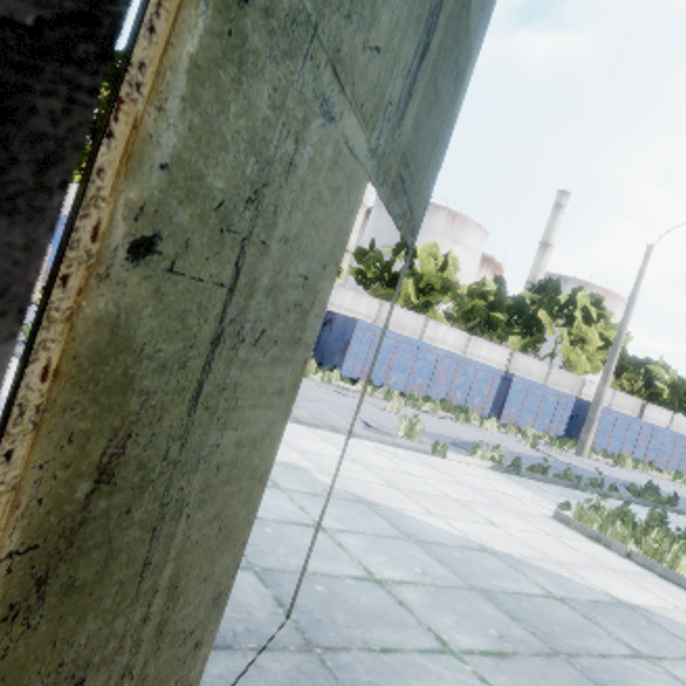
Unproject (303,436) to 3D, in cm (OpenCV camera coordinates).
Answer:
(-55, 142, 1014)

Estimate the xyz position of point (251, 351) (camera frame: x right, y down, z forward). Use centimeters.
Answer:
(-22, 2, 174)

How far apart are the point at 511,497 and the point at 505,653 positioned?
21.6 ft

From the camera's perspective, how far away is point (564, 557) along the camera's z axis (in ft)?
24.7

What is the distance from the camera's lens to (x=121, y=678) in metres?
1.63

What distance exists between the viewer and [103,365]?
1.12 m

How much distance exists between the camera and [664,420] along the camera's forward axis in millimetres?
42498

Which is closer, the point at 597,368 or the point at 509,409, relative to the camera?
the point at 509,409

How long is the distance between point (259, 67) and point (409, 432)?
12732 mm

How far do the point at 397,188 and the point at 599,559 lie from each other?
6.93 meters

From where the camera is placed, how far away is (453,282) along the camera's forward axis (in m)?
35.9

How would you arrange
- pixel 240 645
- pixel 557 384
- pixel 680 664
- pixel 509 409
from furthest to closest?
pixel 557 384, pixel 509 409, pixel 680 664, pixel 240 645

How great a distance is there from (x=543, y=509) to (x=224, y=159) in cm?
1021

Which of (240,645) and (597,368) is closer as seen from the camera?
(240,645)

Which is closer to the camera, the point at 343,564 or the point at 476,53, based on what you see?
the point at 476,53

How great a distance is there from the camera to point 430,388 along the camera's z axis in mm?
25411

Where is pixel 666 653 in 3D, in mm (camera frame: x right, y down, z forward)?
(2694, 2584, 5225)

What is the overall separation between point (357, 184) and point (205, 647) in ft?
5.20

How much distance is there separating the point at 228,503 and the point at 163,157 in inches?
45.6

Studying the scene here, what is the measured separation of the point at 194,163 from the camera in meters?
1.18

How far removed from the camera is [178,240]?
1.21m

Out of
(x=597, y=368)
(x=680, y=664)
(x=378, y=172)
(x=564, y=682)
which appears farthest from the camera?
(x=597, y=368)

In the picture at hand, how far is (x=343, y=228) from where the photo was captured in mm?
2165
